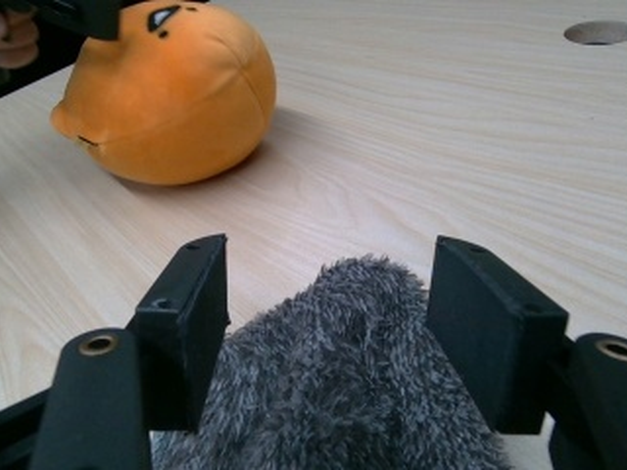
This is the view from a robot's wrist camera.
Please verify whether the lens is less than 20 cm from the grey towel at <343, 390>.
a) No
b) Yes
b

